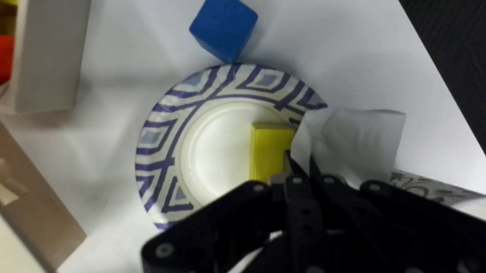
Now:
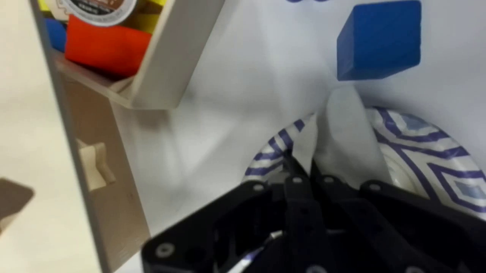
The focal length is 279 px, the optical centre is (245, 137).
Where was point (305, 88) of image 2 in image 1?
[194, 57]
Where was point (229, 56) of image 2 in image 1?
[113, 39]
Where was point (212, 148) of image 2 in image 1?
[122, 133]
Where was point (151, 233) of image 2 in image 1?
[86, 230]
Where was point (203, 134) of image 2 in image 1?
[109, 122]
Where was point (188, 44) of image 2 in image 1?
[62, 36]
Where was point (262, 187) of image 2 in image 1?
on the gripper
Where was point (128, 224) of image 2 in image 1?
[57, 228]
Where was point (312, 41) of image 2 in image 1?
[188, 11]
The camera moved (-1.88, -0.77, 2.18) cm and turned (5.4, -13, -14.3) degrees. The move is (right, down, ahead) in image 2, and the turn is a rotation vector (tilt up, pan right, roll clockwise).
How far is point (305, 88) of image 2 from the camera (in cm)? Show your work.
In image 1: (194, 57)
Lens distortion: small
Without the rotation = (194, 57) rotated by (-5.4, 13, 14.3) degrees = (275, 83)
Parallax in x = 275 - 305 = -30 px
Pixels from centre = 275 - 245 = 30 px
Depth = (focal length * move right - pixels from centre * move ahead) / parallax = (279 * (-1.88) - 30 * 2.18) / (-30) = (-524.52 - 65.4) / (-30) = -589.92 / (-30) = 19.7 cm
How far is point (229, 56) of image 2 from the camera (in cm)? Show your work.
In image 1: (113, 39)
Lens distortion: small
Without the rotation = (113, 39) rotated by (-5.4, 13, 14.3) degrees = (208, 54)
Parallax in x = 208 - 229 = -21 px
Pixels from centre = 208 - 245 = -37 px
Depth = (focal length * move right - pixels from centre * move ahead) / parallax = (279 * (-1.88) - (-37) * 2.18) / (-21) = (-524.52 - (-80.66)) / (-21) = -443.86 / (-21) = 21.1 cm
